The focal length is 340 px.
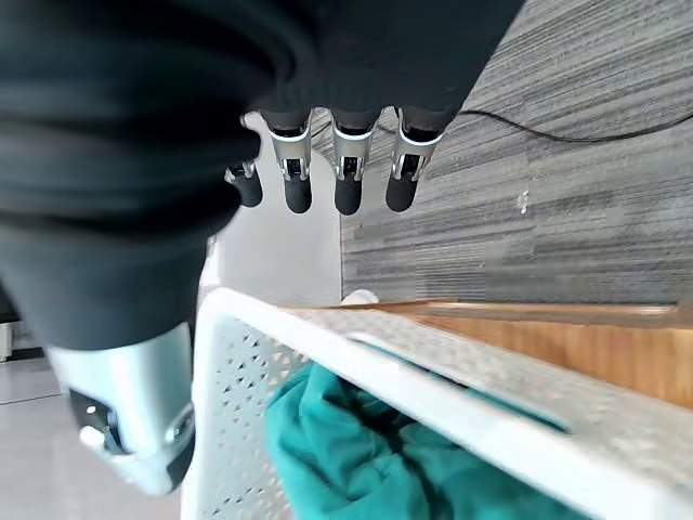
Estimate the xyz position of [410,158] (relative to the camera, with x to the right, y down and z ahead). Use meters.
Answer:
(0.038, -0.055, 0.160)

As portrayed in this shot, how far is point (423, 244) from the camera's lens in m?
0.768

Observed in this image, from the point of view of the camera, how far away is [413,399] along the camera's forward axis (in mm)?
104

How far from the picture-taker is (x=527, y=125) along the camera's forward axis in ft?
2.027

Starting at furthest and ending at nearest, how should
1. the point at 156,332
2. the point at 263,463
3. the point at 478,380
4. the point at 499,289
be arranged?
the point at 499,289
the point at 263,463
the point at 478,380
the point at 156,332

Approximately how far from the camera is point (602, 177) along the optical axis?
54.1 centimetres

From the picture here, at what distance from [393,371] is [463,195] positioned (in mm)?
671

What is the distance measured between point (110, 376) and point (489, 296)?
694 millimetres

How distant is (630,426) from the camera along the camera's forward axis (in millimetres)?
96

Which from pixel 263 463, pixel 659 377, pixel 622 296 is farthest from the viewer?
pixel 622 296

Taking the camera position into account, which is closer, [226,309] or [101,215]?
[101,215]

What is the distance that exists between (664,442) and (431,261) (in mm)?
687

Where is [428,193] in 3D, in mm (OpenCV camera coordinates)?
(220, -185, 761)

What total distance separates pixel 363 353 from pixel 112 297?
8.6 centimetres

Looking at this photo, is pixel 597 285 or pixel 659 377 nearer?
pixel 659 377

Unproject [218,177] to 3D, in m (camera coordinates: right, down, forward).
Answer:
(-0.022, -0.020, 0.068)

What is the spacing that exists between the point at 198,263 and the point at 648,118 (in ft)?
2.275

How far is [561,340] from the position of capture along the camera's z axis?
203mm

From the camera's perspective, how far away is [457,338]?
0.218 metres

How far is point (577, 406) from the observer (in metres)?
0.116

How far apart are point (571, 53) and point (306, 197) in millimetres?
658

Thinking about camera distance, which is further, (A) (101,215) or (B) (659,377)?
(B) (659,377)

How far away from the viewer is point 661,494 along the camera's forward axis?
0.209ft
